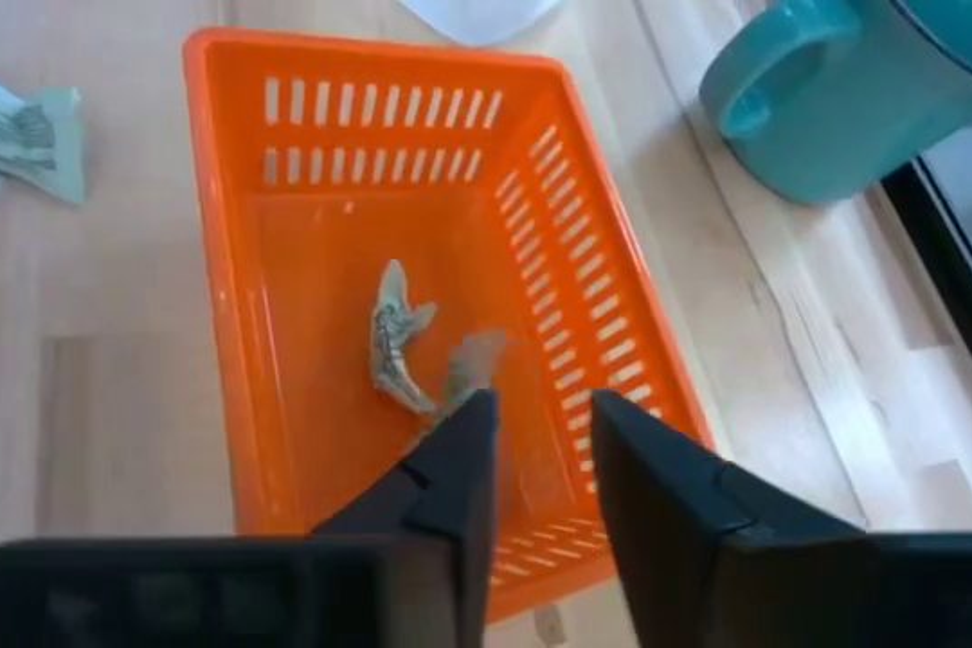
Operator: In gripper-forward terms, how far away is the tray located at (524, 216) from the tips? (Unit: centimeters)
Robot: 11.4 cm
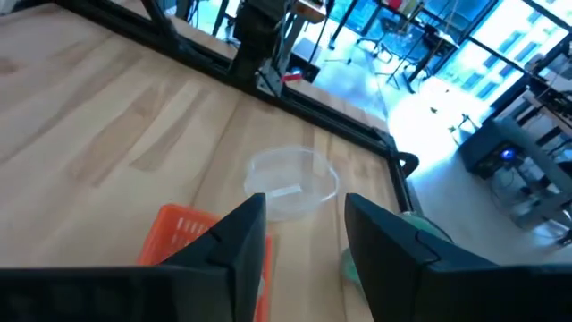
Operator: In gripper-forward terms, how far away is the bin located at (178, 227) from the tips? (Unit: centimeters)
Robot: 14.7 cm
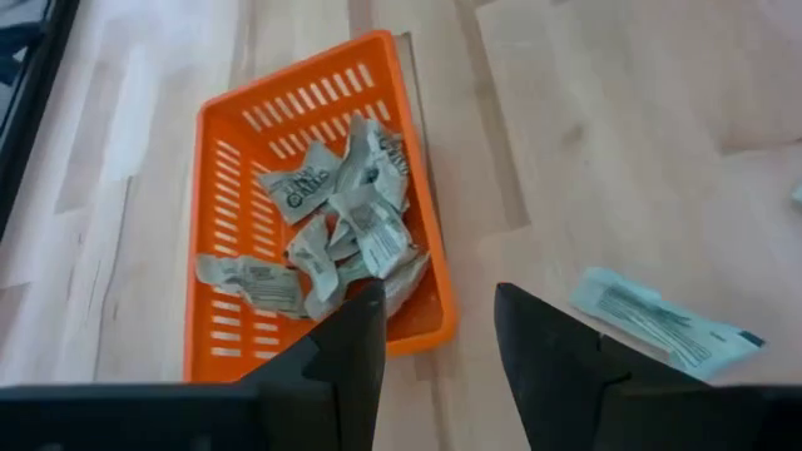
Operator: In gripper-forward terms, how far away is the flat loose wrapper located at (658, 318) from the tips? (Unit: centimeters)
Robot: 4.2 cm
